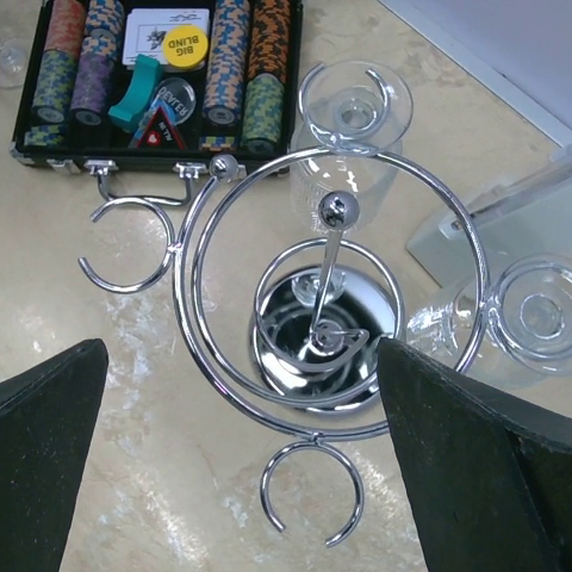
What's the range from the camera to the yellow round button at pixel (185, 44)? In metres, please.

Roughly 0.501 m.

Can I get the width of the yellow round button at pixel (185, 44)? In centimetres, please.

Roughly 4.8 cm.

